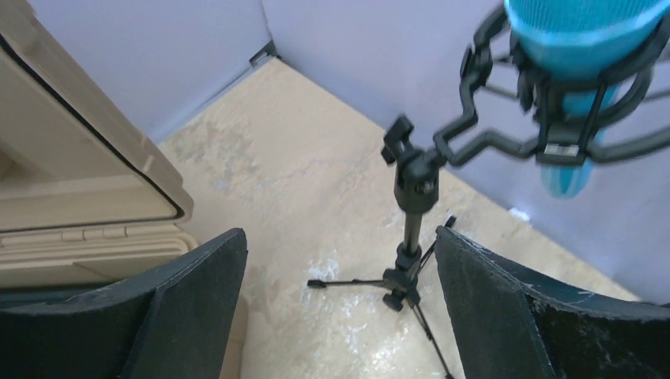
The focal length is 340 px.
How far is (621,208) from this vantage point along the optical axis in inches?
13.96

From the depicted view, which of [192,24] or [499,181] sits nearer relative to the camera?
[499,181]

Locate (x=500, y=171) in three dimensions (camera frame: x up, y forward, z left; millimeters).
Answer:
(29, 443, -206)

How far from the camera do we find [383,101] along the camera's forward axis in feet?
1.734

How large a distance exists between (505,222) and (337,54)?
34.3cm

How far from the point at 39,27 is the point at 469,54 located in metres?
0.202

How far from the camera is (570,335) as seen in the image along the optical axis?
0.063 meters

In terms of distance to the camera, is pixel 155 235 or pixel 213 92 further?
pixel 213 92

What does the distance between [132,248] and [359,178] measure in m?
0.292

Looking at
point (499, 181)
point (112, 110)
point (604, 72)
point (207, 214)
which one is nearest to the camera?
point (604, 72)

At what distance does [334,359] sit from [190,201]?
0.780 ft

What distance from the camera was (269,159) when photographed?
52.0 centimetres

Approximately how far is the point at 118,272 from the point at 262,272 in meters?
0.164

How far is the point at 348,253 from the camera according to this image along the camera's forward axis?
0.435 m

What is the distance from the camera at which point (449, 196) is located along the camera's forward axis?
0.455 metres

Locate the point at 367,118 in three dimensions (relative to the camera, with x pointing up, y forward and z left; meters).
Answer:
(0.117, 0.534, -0.041)

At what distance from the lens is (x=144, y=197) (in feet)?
0.918

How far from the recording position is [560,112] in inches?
5.61

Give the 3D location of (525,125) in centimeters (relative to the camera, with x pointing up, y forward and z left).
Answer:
(7.6, 37.5, -20.3)

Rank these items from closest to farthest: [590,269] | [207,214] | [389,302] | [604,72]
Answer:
[604,72], [389,302], [590,269], [207,214]

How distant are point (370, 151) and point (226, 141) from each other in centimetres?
23.3

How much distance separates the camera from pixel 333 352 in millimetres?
383

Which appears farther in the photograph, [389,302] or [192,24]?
[192,24]
